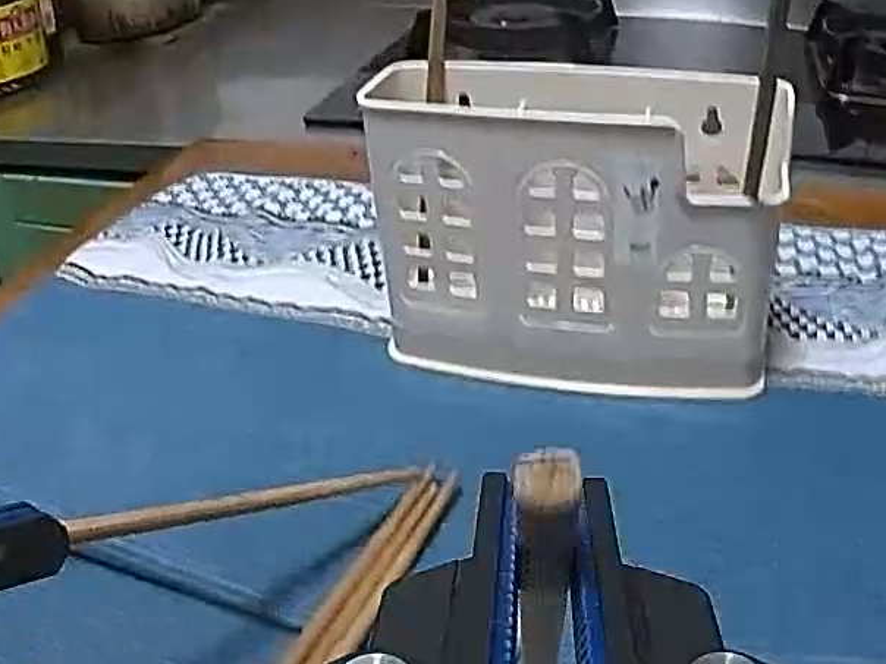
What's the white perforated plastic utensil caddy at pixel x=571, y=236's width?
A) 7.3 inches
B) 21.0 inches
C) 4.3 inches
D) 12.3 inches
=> A)
